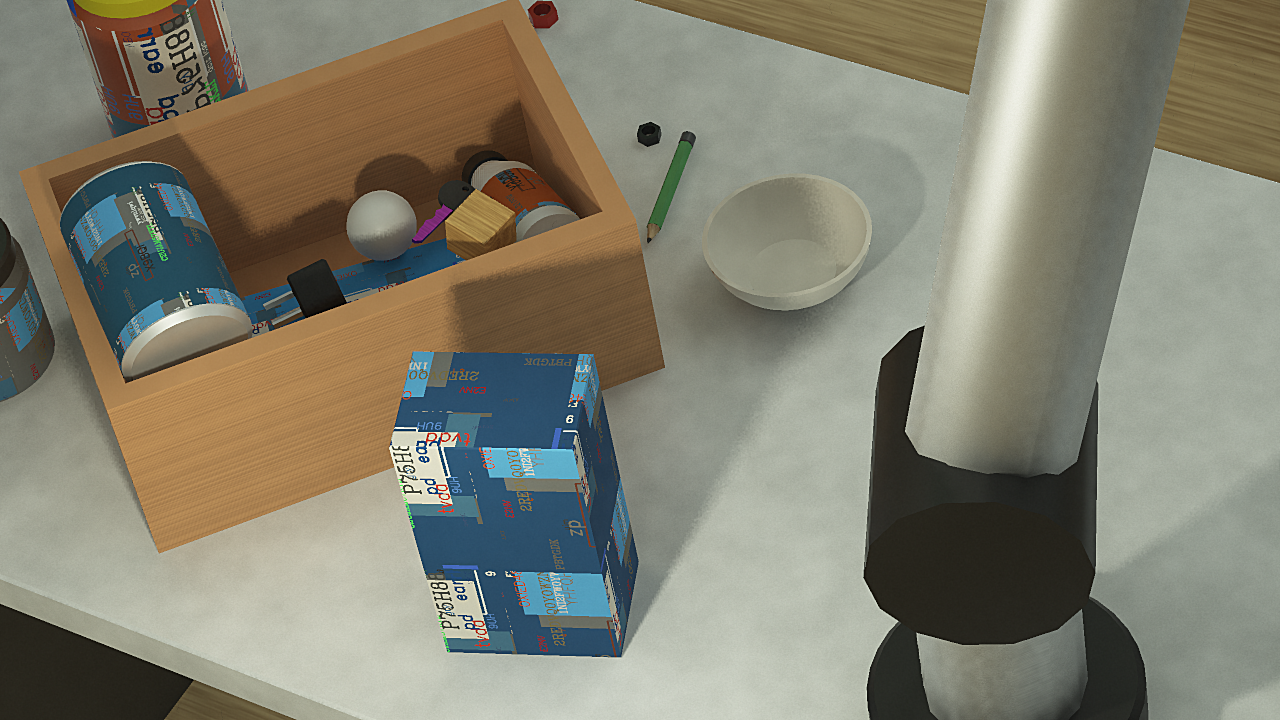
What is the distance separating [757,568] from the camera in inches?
80.53

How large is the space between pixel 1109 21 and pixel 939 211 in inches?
26.46

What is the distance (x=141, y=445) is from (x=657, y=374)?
296 mm

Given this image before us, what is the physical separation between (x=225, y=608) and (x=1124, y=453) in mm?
493

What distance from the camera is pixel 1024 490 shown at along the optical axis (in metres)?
1.745

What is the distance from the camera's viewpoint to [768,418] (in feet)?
6.942

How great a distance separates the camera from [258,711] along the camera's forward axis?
3.096m

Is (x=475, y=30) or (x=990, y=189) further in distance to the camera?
(x=475, y=30)

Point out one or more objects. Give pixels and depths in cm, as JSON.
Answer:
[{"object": "can", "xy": [151, 268], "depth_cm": 203.6}, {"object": "nut", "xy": [540, 10], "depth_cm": 236.2}]

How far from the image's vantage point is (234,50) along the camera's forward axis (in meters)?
2.286

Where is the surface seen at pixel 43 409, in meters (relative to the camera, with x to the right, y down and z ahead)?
(-0.342, 0.028, 2.197)

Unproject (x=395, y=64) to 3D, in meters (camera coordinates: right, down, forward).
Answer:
(-0.139, -0.168, 2.182)

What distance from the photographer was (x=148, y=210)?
2057mm

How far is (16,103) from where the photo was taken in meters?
2.376

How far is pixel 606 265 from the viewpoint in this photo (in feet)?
6.826

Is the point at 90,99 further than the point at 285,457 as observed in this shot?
Yes

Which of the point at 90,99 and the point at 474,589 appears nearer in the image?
the point at 474,589

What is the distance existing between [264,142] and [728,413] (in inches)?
12.26
